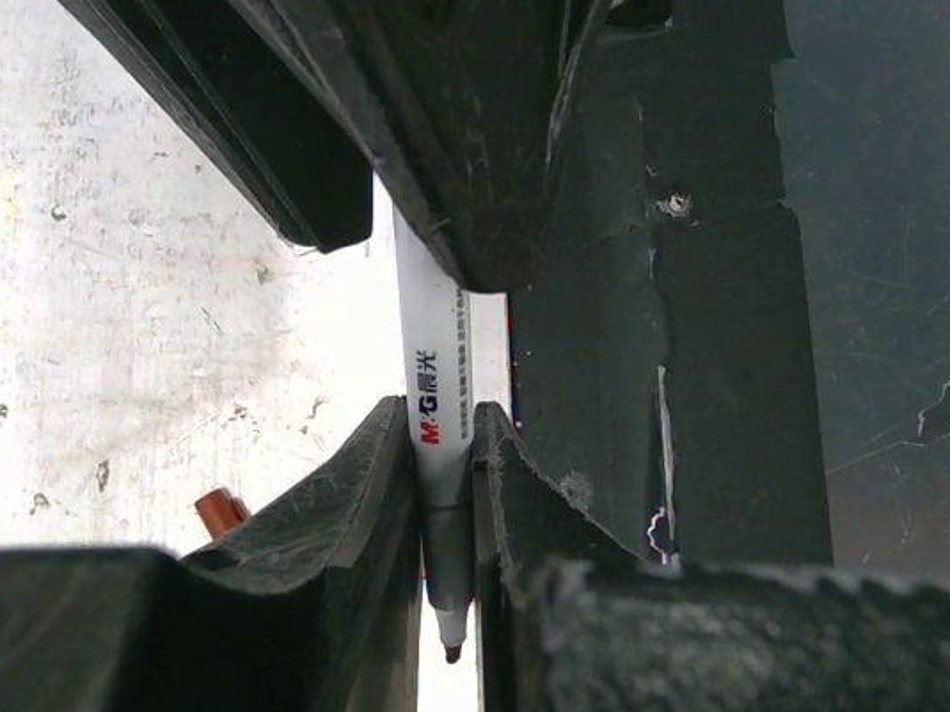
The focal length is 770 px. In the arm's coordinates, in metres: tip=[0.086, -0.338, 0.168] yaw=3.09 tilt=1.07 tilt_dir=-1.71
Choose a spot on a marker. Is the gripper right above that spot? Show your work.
Marker: at (430, 297)
Where the gripper would land: (445, 416)
Offset right in the image ≈ -0.007 m
Offset up in the image ≈ 0.014 m
Image right, in the arm's axes = (cos(yaw), sin(yaw)) = (cos(3.09), sin(3.09)) = (-0.999, 0.052)
Image up, in the arm's axes = (-sin(yaw), cos(yaw)) = (-0.052, -0.999)
Move = offset right * image right + offset up * image up = -0.007 * (-0.999, 0.052) + 0.014 * (-0.052, -0.999) = (0.006, -0.014) m
Target = tip + move = (0.086, -0.338) + (0.006, -0.014) = (0.092, -0.352) m
Distance to move = sqrt(0.006^2 + (-0.014)^2) = 0.015 m
Lined up (within 0.02 m)? 0.015 < 0.02, so yes
